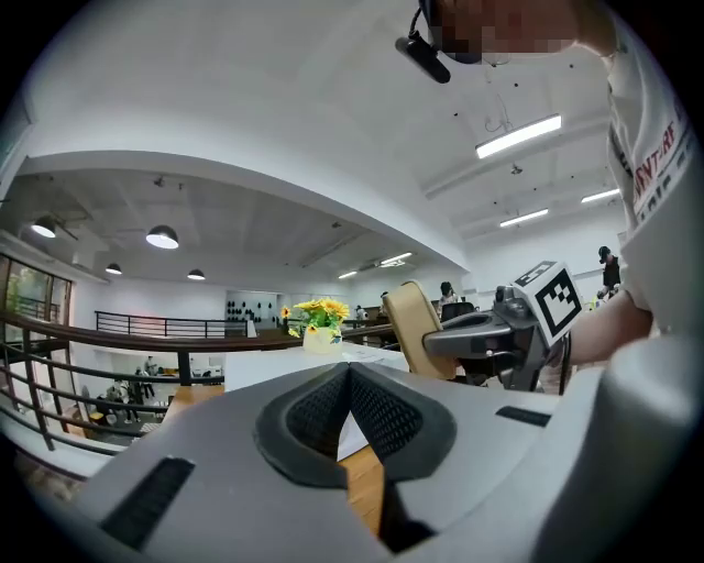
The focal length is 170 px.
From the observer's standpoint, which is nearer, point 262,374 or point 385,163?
point 262,374

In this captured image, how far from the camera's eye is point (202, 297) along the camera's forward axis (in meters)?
4.16

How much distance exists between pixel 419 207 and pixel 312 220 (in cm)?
238.5

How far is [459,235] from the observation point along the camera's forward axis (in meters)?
4.25

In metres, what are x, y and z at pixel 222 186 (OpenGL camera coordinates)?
(-2.298, 1.731, -2.297)

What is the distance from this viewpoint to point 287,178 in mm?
1081

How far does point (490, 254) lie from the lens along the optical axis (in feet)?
13.92

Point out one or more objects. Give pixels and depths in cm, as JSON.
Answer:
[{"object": "container", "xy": [411, 329], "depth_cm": 20.4}]

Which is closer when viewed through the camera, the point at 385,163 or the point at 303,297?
the point at 385,163

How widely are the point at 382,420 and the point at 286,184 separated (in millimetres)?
1396

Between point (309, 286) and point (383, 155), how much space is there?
4973mm

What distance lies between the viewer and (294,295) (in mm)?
5786

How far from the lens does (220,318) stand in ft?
14.82

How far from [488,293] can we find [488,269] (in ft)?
2.34

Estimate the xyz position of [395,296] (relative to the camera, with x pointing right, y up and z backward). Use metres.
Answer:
(0.061, -0.019, -0.219)

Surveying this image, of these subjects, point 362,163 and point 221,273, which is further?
point 221,273

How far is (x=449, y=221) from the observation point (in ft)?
12.39

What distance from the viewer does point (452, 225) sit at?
3.94 metres
